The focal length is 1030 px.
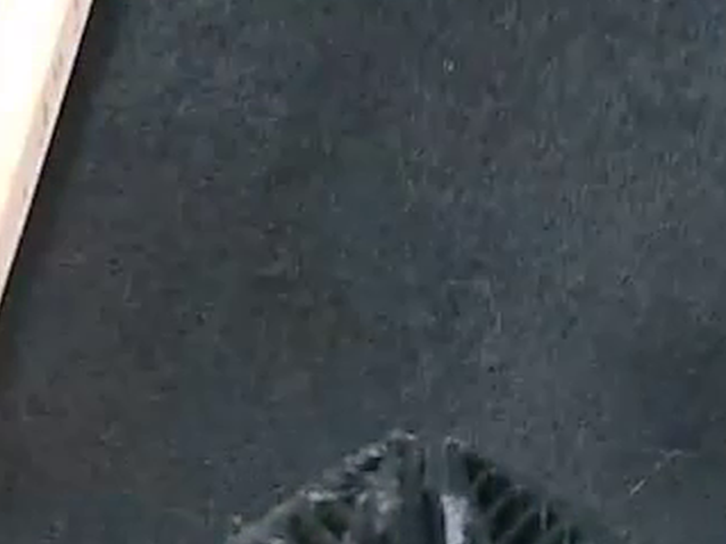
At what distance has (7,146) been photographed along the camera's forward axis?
16.4 cm

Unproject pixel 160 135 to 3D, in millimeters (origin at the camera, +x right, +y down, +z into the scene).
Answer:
(-31, -21, 169)

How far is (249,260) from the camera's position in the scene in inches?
6.68

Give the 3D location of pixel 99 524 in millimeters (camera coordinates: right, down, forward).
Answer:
(-43, 42, 174)

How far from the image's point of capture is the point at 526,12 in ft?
0.54

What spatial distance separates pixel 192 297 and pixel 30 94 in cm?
3.8

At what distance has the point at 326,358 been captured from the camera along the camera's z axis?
170mm

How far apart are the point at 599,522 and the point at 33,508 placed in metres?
0.09

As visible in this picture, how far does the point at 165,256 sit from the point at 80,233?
13mm

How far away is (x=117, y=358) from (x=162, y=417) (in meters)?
0.01

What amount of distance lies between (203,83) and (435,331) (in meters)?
0.05

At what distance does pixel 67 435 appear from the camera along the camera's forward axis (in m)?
0.17

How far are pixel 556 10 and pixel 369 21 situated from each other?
0.03 metres

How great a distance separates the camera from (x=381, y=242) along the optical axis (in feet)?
0.55

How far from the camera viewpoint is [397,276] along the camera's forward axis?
6.61 inches

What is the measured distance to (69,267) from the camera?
17.2 cm

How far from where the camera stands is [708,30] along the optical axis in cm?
16.2

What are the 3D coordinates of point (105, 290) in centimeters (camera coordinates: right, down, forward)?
(-4.1, 0.3, 17.2)
